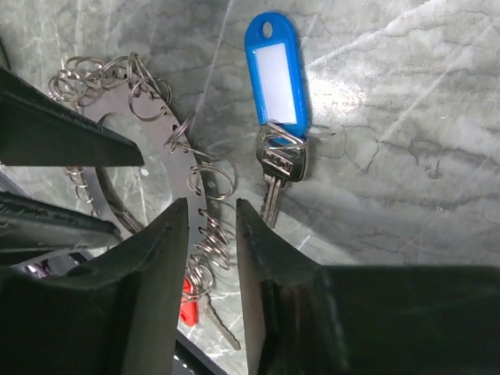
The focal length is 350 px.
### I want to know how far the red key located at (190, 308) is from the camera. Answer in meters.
0.240 meters

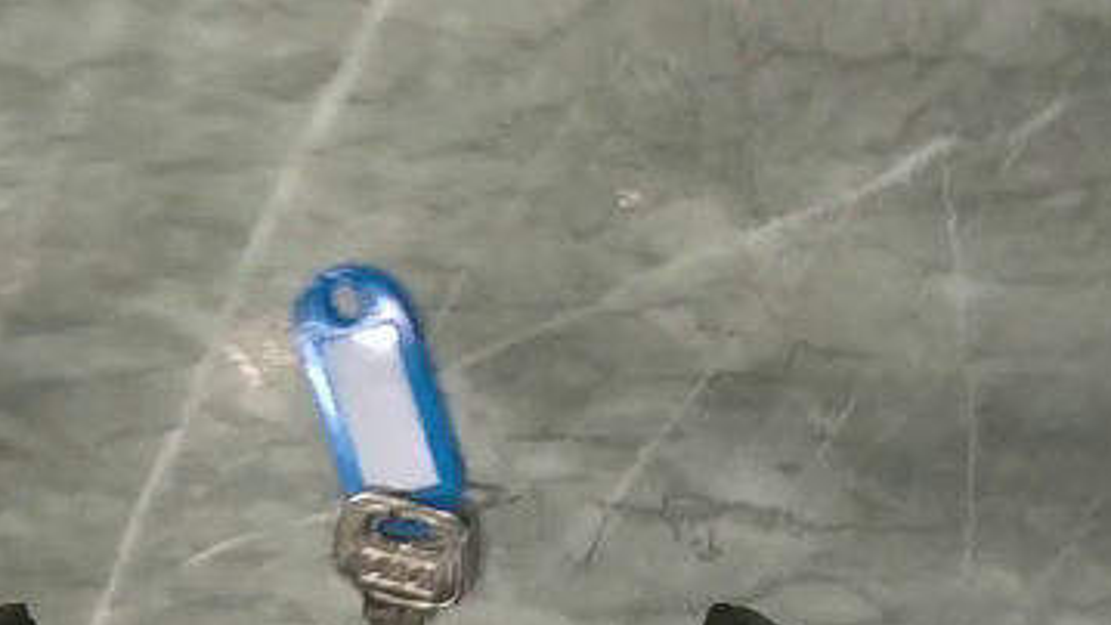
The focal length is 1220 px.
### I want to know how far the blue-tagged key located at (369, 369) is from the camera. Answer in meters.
0.210 meters

